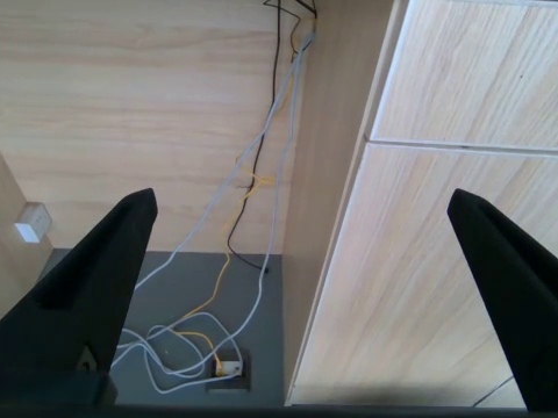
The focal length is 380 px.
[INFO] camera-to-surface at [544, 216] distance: 0.422 m
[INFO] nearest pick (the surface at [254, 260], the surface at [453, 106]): The surface at [453, 106]
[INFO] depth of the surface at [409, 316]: 0.572 m
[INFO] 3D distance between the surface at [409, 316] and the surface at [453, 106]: 0.347 m
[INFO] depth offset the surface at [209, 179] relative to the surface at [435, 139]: 0.654 m
